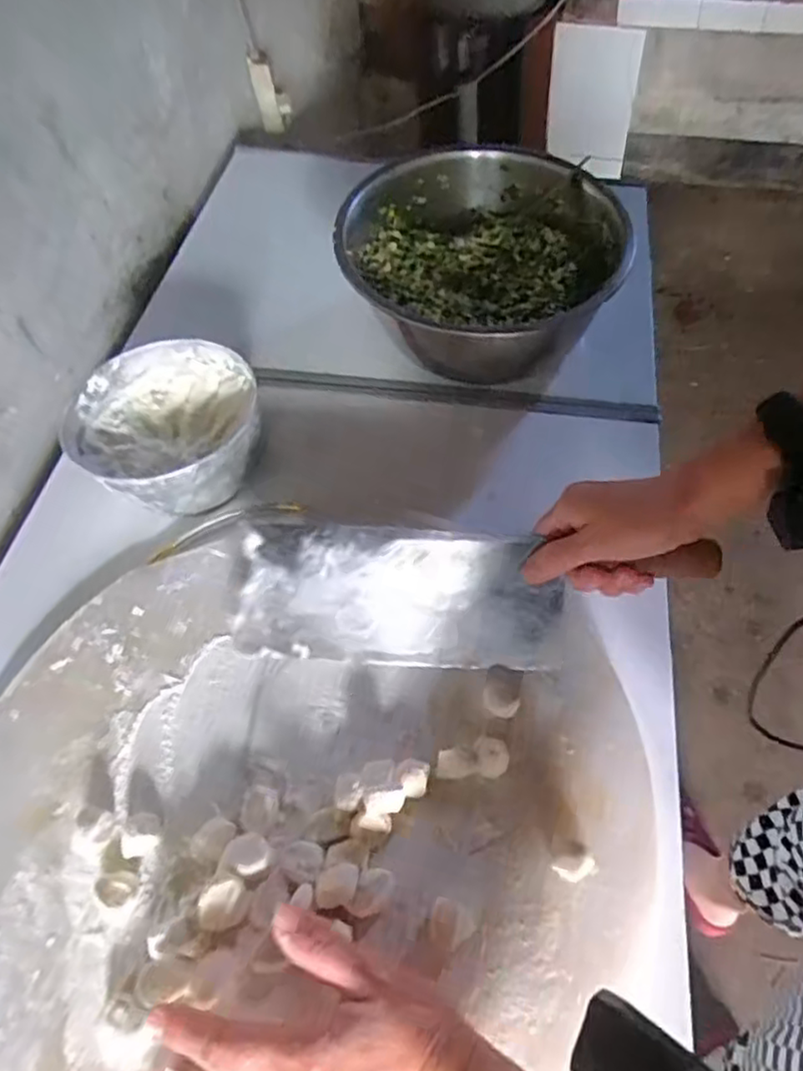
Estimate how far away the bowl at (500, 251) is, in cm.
66.5
